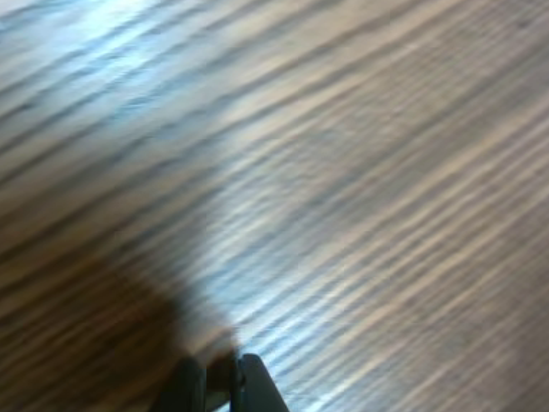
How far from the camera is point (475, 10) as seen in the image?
0.381 feet

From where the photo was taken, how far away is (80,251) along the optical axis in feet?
0.280

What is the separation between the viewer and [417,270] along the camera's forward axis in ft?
0.377

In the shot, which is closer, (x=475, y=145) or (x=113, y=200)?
(x=113, y=200)

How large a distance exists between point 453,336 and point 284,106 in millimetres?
71

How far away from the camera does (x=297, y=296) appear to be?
103 mm

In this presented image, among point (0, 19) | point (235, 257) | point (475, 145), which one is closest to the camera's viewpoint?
point (0, 19)

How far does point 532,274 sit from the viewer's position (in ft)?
0.422

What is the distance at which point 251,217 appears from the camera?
98 millimetres

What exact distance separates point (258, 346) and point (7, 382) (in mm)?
51

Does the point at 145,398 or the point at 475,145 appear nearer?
the point at 145,398

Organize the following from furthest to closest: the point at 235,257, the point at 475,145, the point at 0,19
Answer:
the point at 475,145 > the point at 235,257 > the point at 0,19

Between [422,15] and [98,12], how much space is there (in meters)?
0.071

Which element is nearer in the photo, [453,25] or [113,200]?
[113,200]

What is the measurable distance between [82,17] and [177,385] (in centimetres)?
6.9

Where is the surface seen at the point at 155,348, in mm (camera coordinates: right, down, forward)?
(-24, 29, 92)

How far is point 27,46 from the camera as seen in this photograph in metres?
0.079

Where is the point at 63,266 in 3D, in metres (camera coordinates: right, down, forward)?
(-0.040, 0.012, 0.084)

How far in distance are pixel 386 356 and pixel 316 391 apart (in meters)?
0.019

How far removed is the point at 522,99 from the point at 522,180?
0.064 ft

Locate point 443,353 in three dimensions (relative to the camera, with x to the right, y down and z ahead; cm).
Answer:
(4.1, 3.6, 12.0)

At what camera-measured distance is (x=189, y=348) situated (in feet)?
0.312

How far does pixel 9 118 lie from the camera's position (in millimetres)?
79
